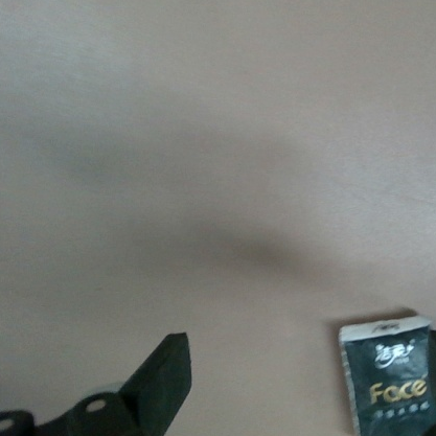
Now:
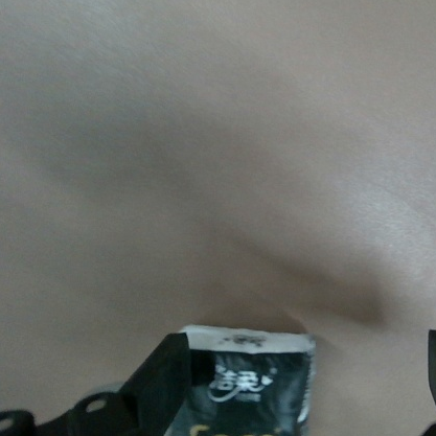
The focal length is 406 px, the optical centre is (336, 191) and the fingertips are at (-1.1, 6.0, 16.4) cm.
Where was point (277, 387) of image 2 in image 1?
[417, 350]
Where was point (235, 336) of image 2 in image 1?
[379, 325]
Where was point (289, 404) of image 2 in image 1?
[425, 359]
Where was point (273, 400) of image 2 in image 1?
[416, 359]
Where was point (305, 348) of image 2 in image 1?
[427, 323]
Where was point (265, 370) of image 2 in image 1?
[408, 341]
